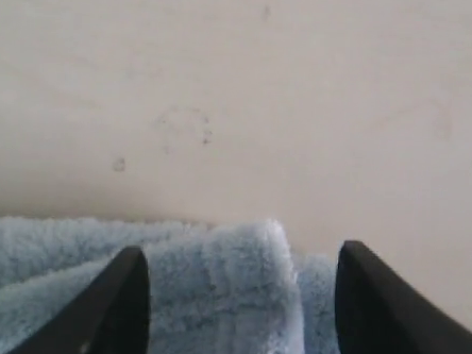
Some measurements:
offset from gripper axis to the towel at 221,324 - 0.5 cm to the left, 2.1 cm down
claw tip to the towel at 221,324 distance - 2.4 cm
